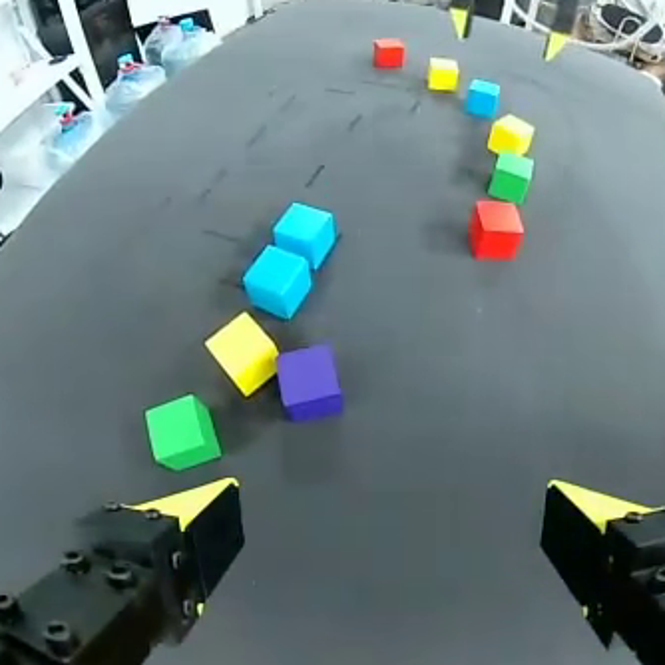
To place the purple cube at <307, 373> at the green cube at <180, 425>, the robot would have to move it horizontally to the left in the image.
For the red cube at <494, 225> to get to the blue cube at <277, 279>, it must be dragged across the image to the left.
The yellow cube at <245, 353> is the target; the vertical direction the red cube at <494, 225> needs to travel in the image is down.
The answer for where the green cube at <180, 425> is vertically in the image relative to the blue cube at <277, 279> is down.
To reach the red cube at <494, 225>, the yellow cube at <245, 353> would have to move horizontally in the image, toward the right.
